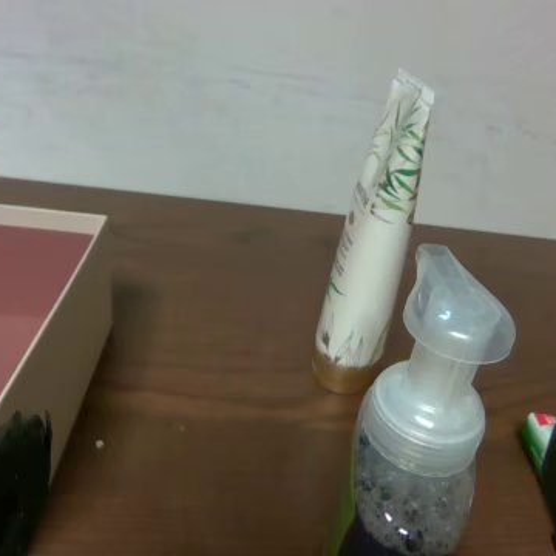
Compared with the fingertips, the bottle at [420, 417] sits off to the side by 0.041 meters to the right.
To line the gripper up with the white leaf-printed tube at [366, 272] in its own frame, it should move 0.042 meters to the right and 0.053 meters down.
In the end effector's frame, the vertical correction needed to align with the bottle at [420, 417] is 0.041 meters down.
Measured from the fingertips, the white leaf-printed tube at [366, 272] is 0.216 meters away.
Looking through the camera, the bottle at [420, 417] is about 0.166 meters away.
